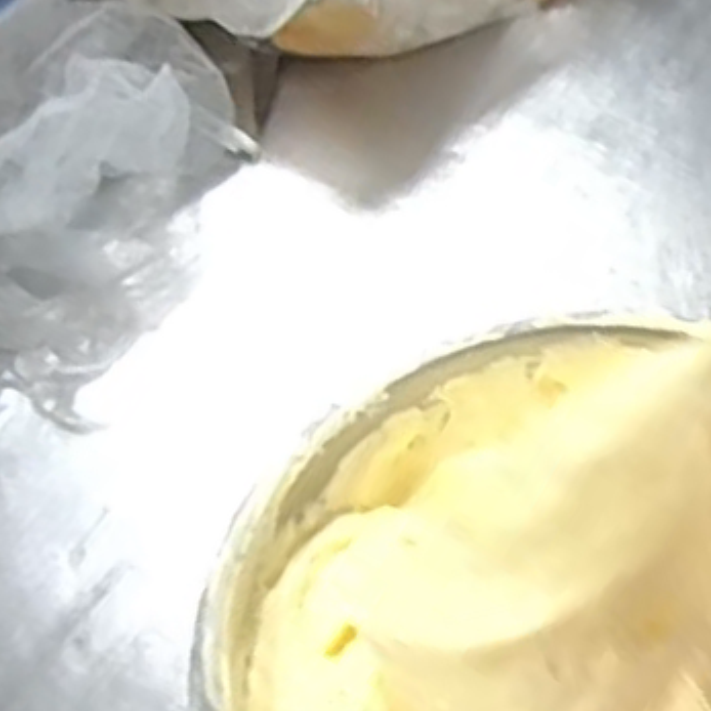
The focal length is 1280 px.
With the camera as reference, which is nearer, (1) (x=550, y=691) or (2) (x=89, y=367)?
(1) (x=550, y=691)

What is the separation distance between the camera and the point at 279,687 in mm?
426

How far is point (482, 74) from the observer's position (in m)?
0.74

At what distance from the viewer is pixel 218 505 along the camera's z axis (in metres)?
0.58

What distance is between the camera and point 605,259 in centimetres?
64.3

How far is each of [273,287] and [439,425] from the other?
0.19 metres

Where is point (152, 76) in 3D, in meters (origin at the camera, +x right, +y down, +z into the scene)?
(-0.106, -0.146, 0.688)

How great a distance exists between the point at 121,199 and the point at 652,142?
0.29 metres

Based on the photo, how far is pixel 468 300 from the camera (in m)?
0.64

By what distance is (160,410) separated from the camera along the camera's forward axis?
2.015ft

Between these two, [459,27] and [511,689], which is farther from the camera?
[459,27]

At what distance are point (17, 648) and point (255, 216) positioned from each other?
0.26m

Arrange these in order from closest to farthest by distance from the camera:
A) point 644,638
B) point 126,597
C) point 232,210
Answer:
point 644,638 → point 126,597 → point 232,210

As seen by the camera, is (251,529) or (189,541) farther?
(189,541)

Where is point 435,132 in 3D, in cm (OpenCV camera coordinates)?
(4.5, -12.5, 72.3)

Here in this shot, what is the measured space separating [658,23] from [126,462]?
0.40 meters

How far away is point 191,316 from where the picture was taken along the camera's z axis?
65.3cm

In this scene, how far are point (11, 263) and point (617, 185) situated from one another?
314 mm

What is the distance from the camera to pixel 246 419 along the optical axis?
0.61 m

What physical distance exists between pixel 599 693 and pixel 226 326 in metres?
0.34

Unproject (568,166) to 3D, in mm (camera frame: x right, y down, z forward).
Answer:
(114, -101, 683)

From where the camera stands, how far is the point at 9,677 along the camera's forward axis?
1.770 ft

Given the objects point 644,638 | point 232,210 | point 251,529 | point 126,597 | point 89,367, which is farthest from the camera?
point 232,210
